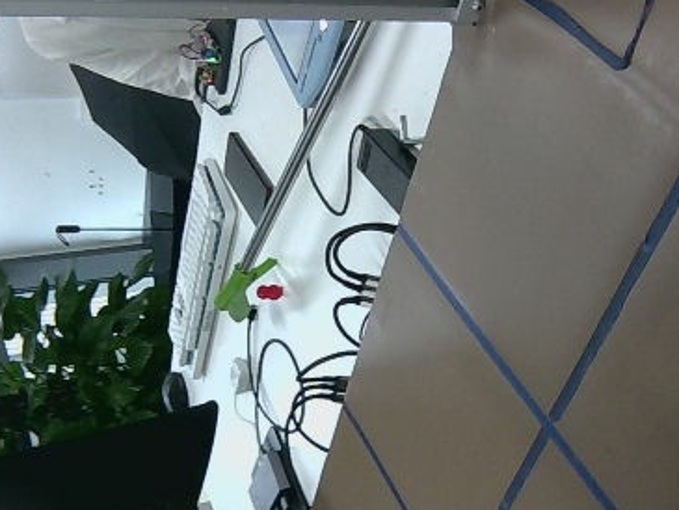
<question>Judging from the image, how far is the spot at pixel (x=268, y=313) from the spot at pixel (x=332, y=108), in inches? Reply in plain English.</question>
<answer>Straight-line distance, the spot at pixel (x=268, y=313) to the spot at pixel (x=332, y=108): 17.1 inches.</answer>
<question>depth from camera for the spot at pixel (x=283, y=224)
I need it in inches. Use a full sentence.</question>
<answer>Along the camera's viewing axis, the spot at pixel (x=283, y=224) is 46.6 inches out.</answer>
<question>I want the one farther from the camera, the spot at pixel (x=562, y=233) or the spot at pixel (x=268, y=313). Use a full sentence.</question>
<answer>Of the spot at pixel (x=562, y=233) and the spot at pixel (x=268, y=313), the camera is farther from the spot at pixel (x=268, y=313).</answer>
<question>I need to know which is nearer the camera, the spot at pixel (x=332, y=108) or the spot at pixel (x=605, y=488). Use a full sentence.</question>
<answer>Between the spot at pixel (x=332, y=108) and the spot at pixel (x=605, y=488), the one that comes first in depth is the spot at pixel (x=605, y=488).</answer>
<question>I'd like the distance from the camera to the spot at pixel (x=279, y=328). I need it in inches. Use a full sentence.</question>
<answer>In camera coordinates, the spot at pixel (x=279, y=328) has a depth of 49.0 inches.</answer>
